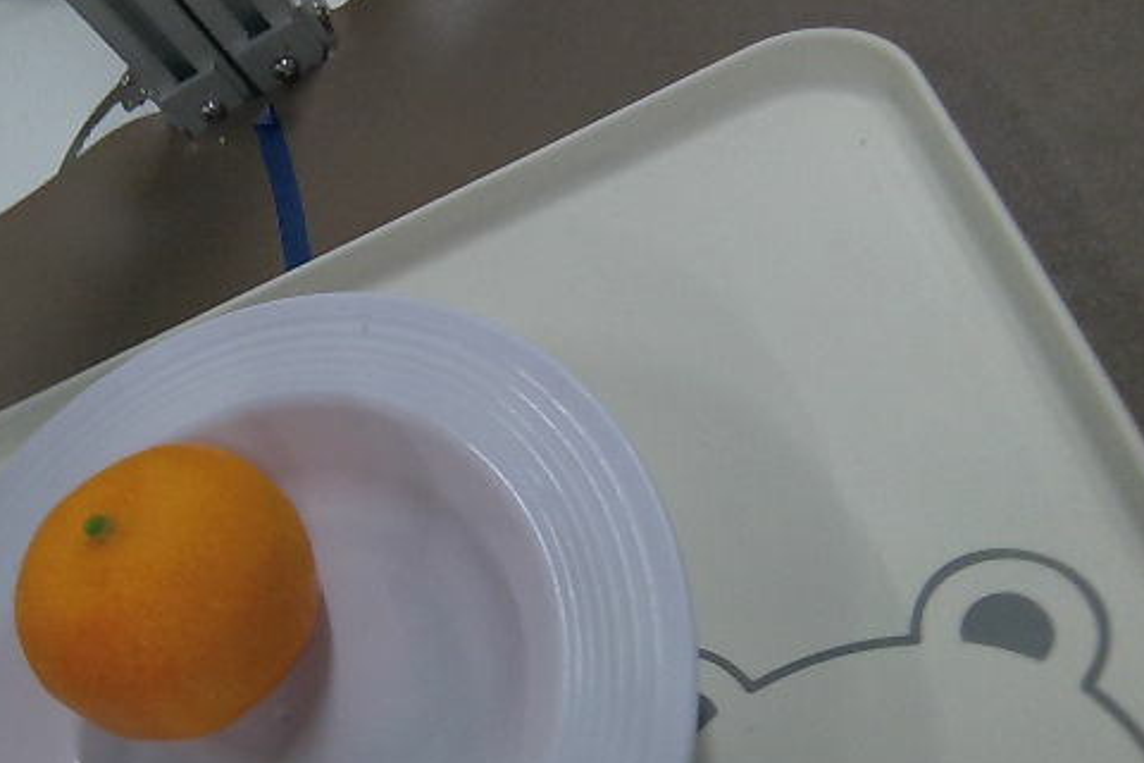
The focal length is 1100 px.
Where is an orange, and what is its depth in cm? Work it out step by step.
Location: (168, 587)
Opposite edges: (61, 699), (275, 485)
Span in the image = √((275 − 61)² + (699 − 485)²) = 303 px
Actual span ≈ 6.7 cm
Distance from the camera = focal length × actual span ÷ span in the image = 1100 × 6.7 ÷ 303 = 24.3 cm
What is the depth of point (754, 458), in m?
0.264
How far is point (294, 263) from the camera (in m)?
0.370
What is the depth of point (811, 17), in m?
0.316
